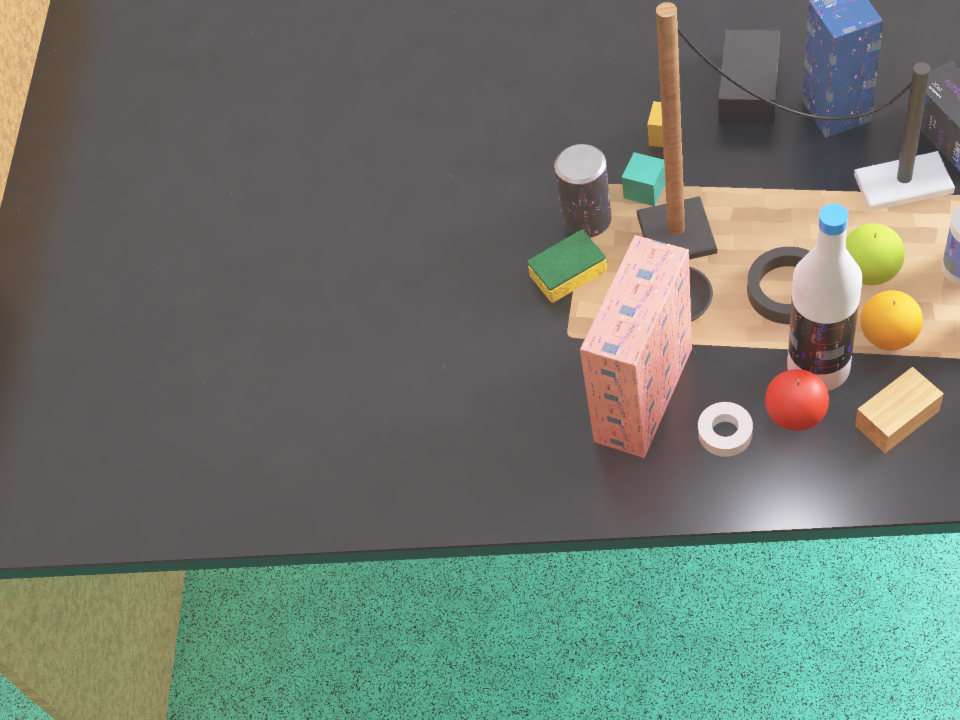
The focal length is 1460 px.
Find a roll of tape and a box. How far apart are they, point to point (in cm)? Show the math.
Roll of tape: pixel (721, 442), depth ≈ 174.3 cm
Box: pixel (841, 62), depth ≈ 187.6 cm
Difference in the image plane ≈ 51.1 cm
Depth difference = 187.6 - 174.3 = 13.3 cm
Distance = √(difference in the image plane² + depth difference²) = √(51.1² + 13.3²) = 52.8 cm
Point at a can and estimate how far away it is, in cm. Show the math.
Pixel: (583, 189)
Edges: (578, 144), (588, 235)
Size in pixels = √((588 - 578)² + (235 - 144)²) = 92 px
Actual size ≈ 12.7 cm
Depth = focal length × actual size / size in pixels = 1460 × 12.7 / 92 = 201.5 cm
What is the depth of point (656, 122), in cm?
199.1
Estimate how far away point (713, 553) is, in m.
2.706
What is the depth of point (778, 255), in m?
1.870
